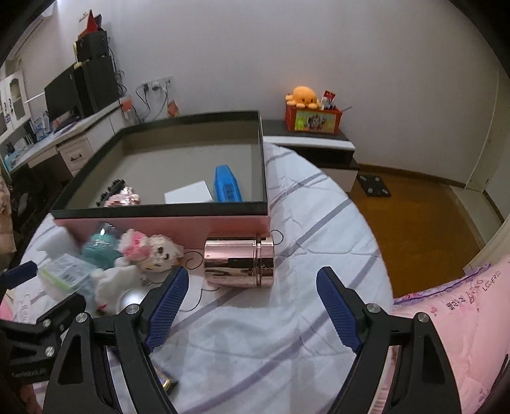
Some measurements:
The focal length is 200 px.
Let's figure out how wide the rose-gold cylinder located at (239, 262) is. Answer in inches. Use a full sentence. A gripper closing on the rose-gold cylinder located at (239, 262) needs an opening of about 2.0 inches.
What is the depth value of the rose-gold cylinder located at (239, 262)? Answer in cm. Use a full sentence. The distance from the camera to the rose-gold cylinder located at (239, 262) is 13.9 centimetres.
